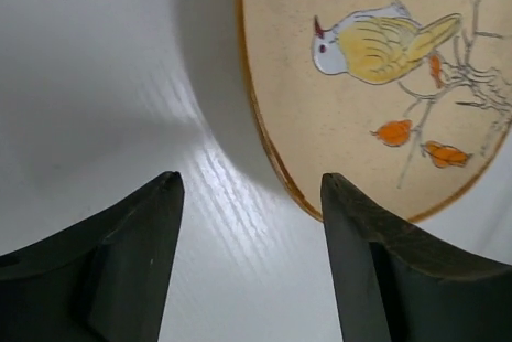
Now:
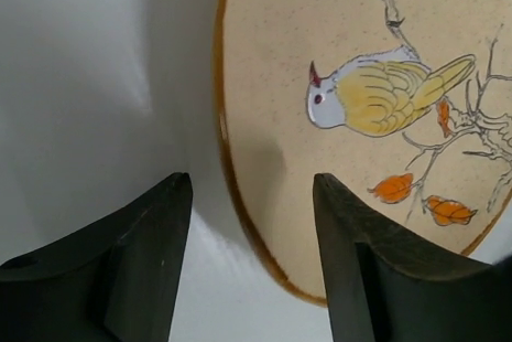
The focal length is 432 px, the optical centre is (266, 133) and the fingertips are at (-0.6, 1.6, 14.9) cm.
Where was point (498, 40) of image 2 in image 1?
[480, 0]
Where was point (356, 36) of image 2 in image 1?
out of view
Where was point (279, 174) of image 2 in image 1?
[293, 113]
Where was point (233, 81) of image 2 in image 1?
[251, 27]
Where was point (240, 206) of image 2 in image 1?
[260, 138]
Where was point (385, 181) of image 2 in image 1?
[386, 125]
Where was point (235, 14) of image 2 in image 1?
out of view
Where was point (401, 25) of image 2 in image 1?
out of view
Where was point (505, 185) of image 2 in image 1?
[497, 132]
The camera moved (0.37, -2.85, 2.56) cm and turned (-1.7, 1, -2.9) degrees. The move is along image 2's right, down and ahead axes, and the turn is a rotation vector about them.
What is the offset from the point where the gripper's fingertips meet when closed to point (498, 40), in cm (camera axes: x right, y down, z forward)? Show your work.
Match in image 1: (480, 0)
Lens distortion: small
With the camera's turn undone = (480, 0) rotated by (1.7, -1, 2.9) degrees = (479, -2)
Disparity in y = -2 - 40 = -42 px
Pixels from centre = -2 - 133 = -135 px
Depth = (focal length · move down - pixels from centre · move ahead) / disparity = (432 · (-2.85) - (-135) · 2.56) / (-42) = (-1231.2 - (-345.6)) / (-42) = -885.6 / (-42) = 21.1 cm
Right of the camera = (x - centre x) · depth / focal length = (498 - 266) · 21.1 / 432 = 11.3 cm
Down from the camera = (y - centre y) · depth / focal length = (40 - 133) · 21.1 / 432 = -4.5 cm
From the fingertips = (right, down, depth) - fingertips = (11.3, -4.5, 21.1) - (-0.6, 1.6, 14.9) = (11.9, -6.1, 6.2) cm
If I closed now, would that point be between the fingertips? no
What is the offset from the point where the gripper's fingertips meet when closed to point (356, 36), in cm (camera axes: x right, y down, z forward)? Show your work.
Match in image 1: out of view, so can't triangulate
Depth by eye ≈ 16.7 cm
Right of the camera = (x - centre x) · depth / focal length = (356 - 266) · 16.7 / 432 = 3.5 cm
Down from the camera = (y - centre y) · depth / focal length = (36 - 133) · 16.7 / 432 = -3.7 cm
From the fingertips = (right, down, depth) - fingertips = (3.5, -3.7, 16.7) - (-0.6, 1.6, 14.9) = (4.1, -5.3, 1.8) cm
If I closed now, would that point be between the fingertips? no
